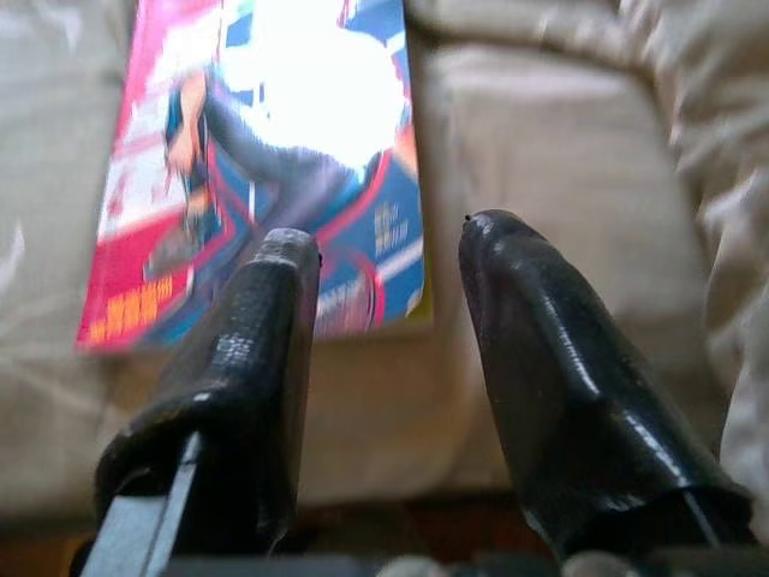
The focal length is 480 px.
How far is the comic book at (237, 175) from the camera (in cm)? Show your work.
True size ≈ 14.3 cm
Opposite edges: (107, 175), (416, 175)
Apparent size = 416 − 107 = 309 px
Distance from the camera = focal length × true size ÷ apparent size = 480 × 14.3 ÷ 309 = 22.2 cm
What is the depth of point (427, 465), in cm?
20.0
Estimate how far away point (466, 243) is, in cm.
9.6
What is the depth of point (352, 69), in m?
0.231
